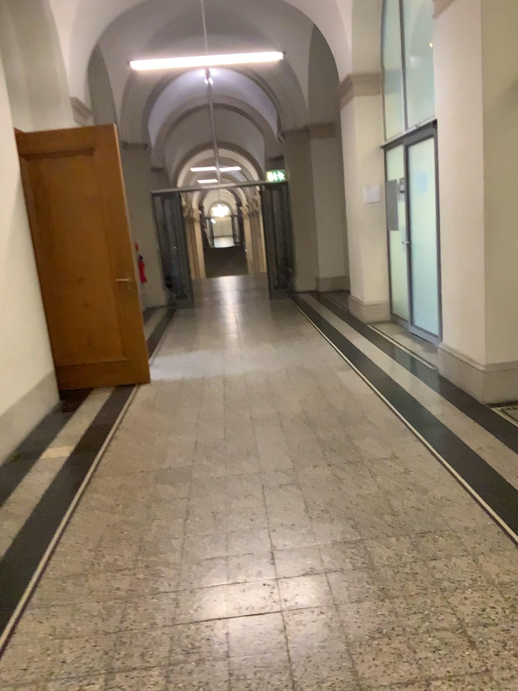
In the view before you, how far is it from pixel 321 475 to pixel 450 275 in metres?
2.04

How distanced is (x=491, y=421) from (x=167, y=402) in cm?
251

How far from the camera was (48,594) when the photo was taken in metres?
2.36

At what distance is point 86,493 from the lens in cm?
322

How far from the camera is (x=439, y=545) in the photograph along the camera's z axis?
244 cm

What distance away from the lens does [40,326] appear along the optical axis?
4.70m

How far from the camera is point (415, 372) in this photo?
4.91 meters

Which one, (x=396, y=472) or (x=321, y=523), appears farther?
(x=396, y=472)

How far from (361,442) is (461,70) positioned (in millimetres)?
2631

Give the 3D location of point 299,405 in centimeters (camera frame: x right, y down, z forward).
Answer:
(30, 47, 443)

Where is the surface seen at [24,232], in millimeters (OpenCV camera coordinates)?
(-1948, -919, 4738)

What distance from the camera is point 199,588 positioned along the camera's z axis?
2297 mm

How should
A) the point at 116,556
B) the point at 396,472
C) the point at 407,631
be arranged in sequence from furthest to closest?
the point at 396,472, the point at 116,556, the point at 407,631

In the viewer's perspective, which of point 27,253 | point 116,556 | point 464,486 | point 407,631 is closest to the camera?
point 407,631

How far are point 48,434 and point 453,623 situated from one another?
319 centimetres

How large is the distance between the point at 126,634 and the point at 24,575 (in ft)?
2.26

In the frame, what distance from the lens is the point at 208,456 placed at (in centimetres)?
361

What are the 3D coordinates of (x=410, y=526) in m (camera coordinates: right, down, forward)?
(0.68, 0.83, 2.60)

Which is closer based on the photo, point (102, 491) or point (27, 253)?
point (102, 491)

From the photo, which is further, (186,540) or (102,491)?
(102,491)

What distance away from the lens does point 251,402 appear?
4.59 m

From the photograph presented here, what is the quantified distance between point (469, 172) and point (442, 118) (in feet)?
1.99

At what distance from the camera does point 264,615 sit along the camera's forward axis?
2105mm
